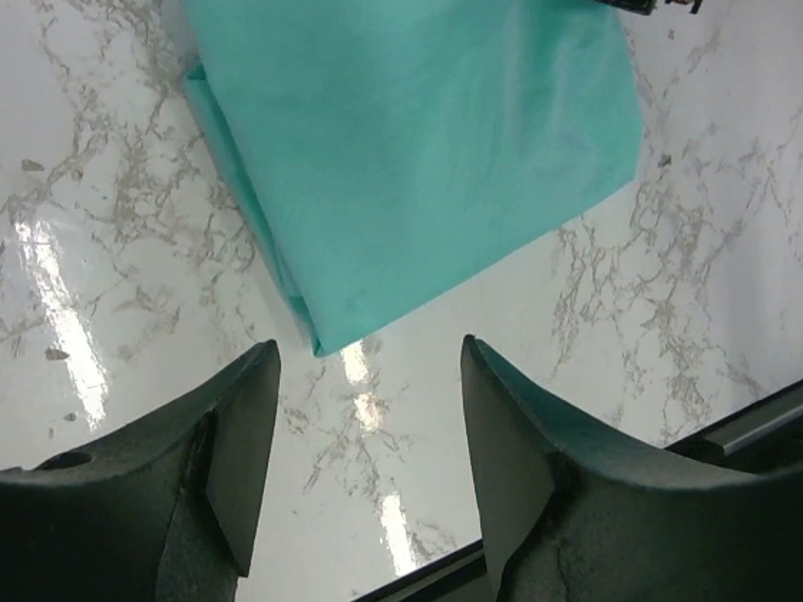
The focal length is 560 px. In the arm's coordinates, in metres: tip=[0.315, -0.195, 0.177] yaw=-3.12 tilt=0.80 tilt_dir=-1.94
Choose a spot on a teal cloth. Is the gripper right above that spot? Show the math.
Teal cloth: at (412, 111)
Where the gripper would land: (258, 274)
Error right in the image: about 0.075 m
Error up in the image: about 0.083 m
Image right, in the arm's axes = (cos(yaw), sin(yaw)) = (cos(-3.12), sin(-3.12)) = (-1.000, -0.022)
Image up, in the arm's axes = (-sin(yaw), cos(yaw)) = (0.022, -1.000)
Move = error right * image right + error up * image up = 0.075 * (-1.000, -0.022) + 0.083 * (0.022, -1.000) = (-0.073, -0.085) m
Target = tip + move = (0.315, -0.195) + (-0.073, -0.085) = (0.242, -0.280) m
Length of the move = sqrt((-0.073)^2 + (-0.085)^2) = 0.112 m
Lined up (within 0.02 m)? 0.112 >= 0.02, so no
